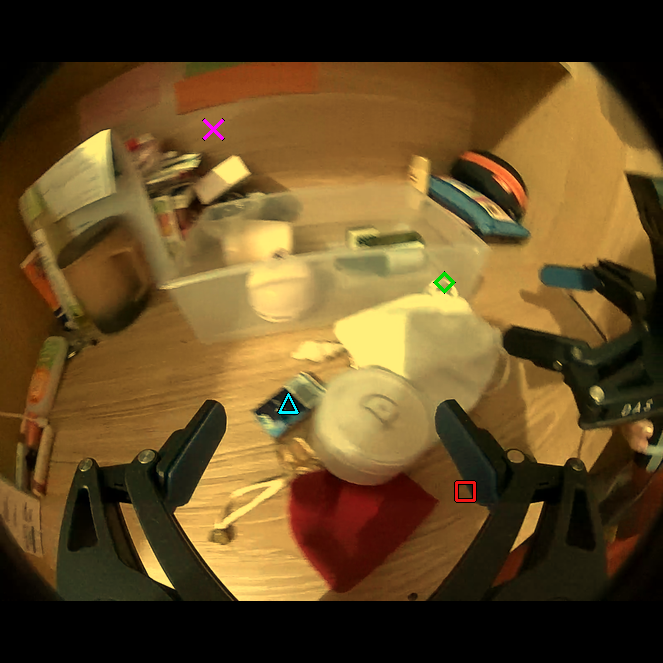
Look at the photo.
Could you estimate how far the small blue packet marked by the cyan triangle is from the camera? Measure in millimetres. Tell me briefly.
165mm from the camera.

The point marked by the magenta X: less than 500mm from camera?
Yes

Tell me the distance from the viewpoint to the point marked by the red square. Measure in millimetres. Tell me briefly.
Looks like 122mm.

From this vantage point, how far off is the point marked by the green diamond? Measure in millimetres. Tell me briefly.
It's about 201mm away.

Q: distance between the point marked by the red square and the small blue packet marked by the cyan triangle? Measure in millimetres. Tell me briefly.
Estimated: 134mm.

